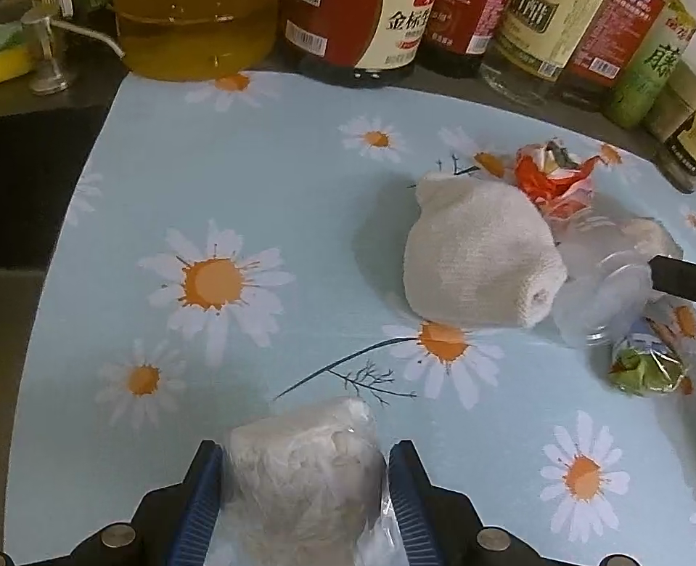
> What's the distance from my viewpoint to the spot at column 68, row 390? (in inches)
6.0 inches.
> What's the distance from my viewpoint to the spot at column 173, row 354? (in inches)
6.7 inches.
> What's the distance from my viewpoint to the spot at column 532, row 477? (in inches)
6.8 inches.
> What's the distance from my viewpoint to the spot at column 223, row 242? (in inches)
7.9 inches.
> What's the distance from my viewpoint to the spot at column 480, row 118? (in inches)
11.8 inches.
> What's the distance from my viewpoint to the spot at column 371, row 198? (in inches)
9.2 inches.
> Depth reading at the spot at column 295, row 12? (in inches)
9.8 inches.
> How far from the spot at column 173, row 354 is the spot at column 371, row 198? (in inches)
5.0 inches.
